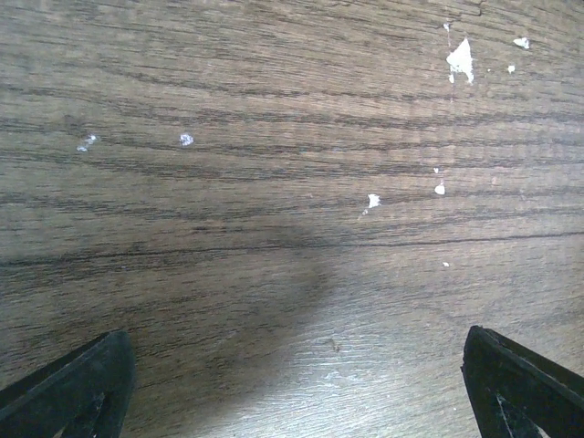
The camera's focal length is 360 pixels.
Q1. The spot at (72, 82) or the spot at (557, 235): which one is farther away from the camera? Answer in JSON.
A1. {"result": "spot at (557, 235)"}

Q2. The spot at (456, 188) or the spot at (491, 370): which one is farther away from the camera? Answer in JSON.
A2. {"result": "spot at (456, 188)"}

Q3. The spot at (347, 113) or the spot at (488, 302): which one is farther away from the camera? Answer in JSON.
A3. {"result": "spot at (488, 302)"}

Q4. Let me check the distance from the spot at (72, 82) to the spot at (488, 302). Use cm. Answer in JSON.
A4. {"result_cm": 17.1}

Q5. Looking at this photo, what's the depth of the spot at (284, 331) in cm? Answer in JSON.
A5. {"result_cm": 11.7}

